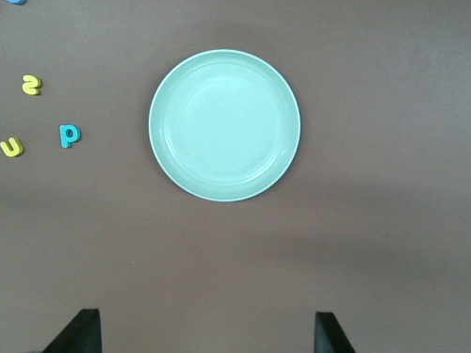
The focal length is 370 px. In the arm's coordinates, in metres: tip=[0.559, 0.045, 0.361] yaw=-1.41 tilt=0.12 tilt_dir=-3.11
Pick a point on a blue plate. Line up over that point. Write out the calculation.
Blue plate: pixel (225, 114)
Spot straight below the gripper: (228, 169)
Offset right in the picture ≈ -0.002 m
Offset up in the picture ≈ 0.077 m
Picture right, in the arm's axes = (cos(yaw), sin(yaw)) = (cos(-1.41), sin(-1.41)) = (0.160, -0.987)
Picture up, in the arm's axes = (-sin(yaw), cos(yaw)) = (0.987, 0.160)
Move = offset right × picture right + offset up × picture up = -0.002 × (0.160, -0.987) + 0.077 × (0.987, 0.160) = (0.076, 0.014) m
Target = tip + move = (0.559, 0.045) + (0.076, 0.014) = (0.635, 0.059) m
Distance to move = √(0.076² + 0.014²) = 0.077 m
Already lined up (within 0.02 m)? 0.077 ≥ 0.02, so no
